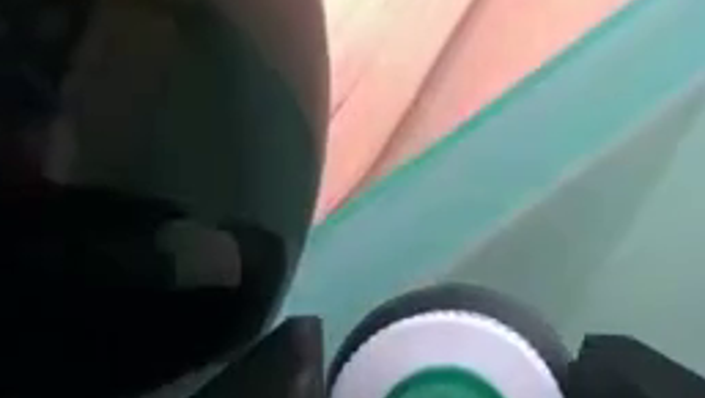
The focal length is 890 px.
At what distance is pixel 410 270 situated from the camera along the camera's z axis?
0.196 m

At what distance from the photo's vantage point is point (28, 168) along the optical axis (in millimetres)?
77

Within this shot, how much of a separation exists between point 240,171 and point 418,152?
109 mm

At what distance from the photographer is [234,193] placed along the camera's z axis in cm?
9.5

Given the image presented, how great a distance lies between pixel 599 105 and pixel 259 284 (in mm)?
114

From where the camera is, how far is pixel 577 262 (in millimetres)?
189

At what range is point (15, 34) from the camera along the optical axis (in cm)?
7.3

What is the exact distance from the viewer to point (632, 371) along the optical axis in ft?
0.296

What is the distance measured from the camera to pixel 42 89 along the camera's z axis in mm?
76

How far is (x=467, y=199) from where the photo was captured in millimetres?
196

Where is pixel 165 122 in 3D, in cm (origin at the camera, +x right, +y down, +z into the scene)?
(-1.8, -0.7, 8.5)

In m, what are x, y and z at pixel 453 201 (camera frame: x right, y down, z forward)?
(0.022, 0.001, 0.196)

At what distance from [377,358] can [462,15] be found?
124 millimetres

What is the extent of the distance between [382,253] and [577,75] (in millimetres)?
58

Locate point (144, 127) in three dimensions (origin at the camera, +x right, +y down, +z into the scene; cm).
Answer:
(-1.9, -0.7, 8.3)

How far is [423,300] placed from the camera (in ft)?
0.328

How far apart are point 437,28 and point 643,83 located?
0.155ft
